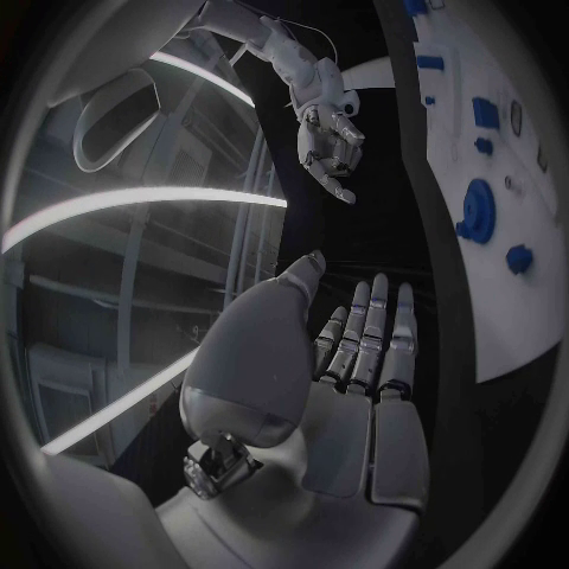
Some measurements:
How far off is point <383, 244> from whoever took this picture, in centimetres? Its depth is about 101.6 centimetres.
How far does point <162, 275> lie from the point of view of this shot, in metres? Approximately 1.746 metres.
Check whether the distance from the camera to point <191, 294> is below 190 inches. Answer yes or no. yes
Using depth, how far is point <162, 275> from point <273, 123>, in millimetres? I get 1959 millimetres.
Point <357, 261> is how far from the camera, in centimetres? Depth: 111.2 centimetres.
